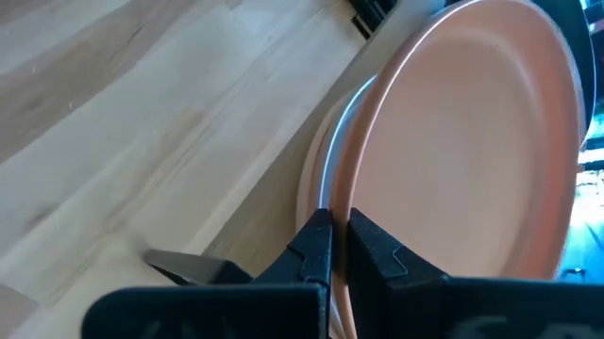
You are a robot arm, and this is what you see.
- So how far away from us is the spot at pixel (x=216, y=127) in this picture? Use cm. Roughly is fine. Use a full sentence.
- From the lens, the spot at pixel (x=216, y=127) is about 30 cm away.
- is the spot at pixel (x=545, y=57) further away than 34 cm from cam
(Y/N)
- N
- Could you tell me how far apart the spot at pixel (x=427, y=162) and the spot at pixel (x=226, y=47) really are? Use cm. Roughly is fine. Use a full sentence.
- The Euclidean distance from the spot at pixel (x=427, y=162) to the spot at pixel (x=226, y=47) measures 26 cm.
- Which object, the spot at pixel (x=349, y=42) or the spot at pixel (x=221, y=160), has more distance to the camera? Use a full sentence.
- From the camera's viewpoint, the farther of the spot at pixel (x=349, y=42) and the spot at pixel (x=221, y=160) is the spot at pixel (x=349, y=42).
- What depth does the camera see the spot at pixel (x=226, y=47) at? Use cm. Roughly is fine. Use a full sentence.
- The image puts the spot at pixel (x=226, y=47) at a depth of 32 cm.
- Between the spot at pixel (x=427, y=162) and the spot at pixel (x=327, y=44), which is at greater depth? Use a full sentence.
- Comparing the spot at pixel (x=327, y=44) and the spot at pixel (x=427, y=162), the more distant object is the spot at pixel (x=327, y=44).
- How far is it from the spot at pixel (x=216, y=127) over to the spot at pixel (x=327, y=44)? Use cm. Roughly is fine. Use a full sentence.
- The estimated distance from the spot at pixel (x=327, y=44) to the spot at pixel (x=216, y=127) is 20 cm.
